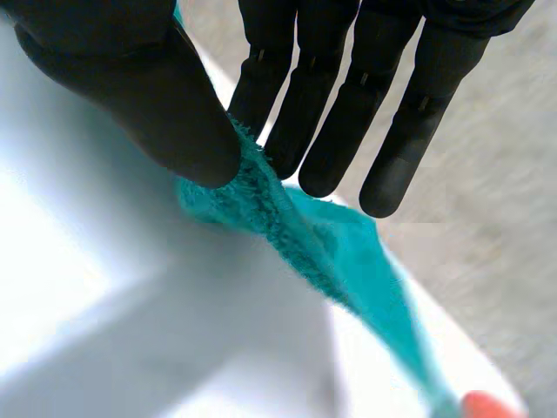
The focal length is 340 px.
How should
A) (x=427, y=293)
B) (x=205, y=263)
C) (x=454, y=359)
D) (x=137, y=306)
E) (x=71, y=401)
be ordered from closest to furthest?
(x=71, y=401), (x=137, y=306), (x=205, y=263), (x=454, y=359), (x=427, y=293)

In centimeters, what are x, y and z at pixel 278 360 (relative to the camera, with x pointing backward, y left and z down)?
(-29.1, -0.2, 13.2)

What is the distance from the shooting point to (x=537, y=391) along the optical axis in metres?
0.581

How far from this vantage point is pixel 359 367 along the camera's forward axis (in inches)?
13.91

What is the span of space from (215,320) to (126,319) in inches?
2.77

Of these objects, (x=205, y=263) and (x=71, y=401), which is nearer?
(x=71, y=401)

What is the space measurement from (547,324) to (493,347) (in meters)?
0.093

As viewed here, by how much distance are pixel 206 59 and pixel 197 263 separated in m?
0.594

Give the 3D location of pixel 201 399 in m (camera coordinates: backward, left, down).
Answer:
(-0.226, 0.049, 0.128)

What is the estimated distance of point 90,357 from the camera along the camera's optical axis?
0.680ft

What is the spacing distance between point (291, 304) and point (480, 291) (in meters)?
0.422

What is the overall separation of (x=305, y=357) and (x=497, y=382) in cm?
45.4

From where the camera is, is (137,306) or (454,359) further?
(454,359)

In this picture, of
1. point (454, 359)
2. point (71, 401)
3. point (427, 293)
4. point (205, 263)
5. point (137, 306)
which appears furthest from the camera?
point (427, 293)

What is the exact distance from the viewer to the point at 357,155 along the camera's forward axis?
2.153 feet

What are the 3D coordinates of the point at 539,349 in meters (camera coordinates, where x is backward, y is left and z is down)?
(-0.569, -0.442, 0.240)

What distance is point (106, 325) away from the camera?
0.226 m

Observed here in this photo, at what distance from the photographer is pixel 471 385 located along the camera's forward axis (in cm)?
49.5

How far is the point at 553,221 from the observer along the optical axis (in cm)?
53.1

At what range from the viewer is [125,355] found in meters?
0.218

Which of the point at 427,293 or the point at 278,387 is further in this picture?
the point at 427,293

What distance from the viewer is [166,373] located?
8.84 inches

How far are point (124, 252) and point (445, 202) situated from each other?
533mm
